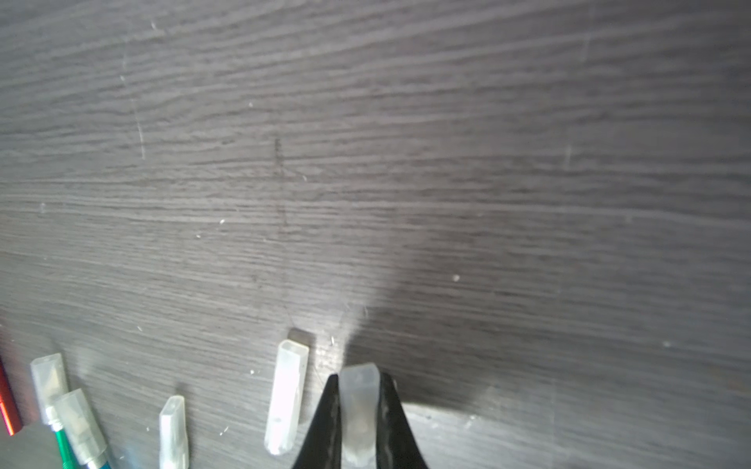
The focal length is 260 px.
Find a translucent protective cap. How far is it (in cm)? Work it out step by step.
Pixel: (290, 370)
Endpoints: (272, 395), (301, 400)
Size in pixels = √((301 − 272)² + (400 − 395)²) = 29 px
True size ≈ 1.2 cm
Depth = focal length × true size / size in pixels = 260 × 1.2 / 29 = 10.8 cm
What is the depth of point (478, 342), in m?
0.08
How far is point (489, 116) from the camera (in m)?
0.07
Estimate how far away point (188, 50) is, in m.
0.09
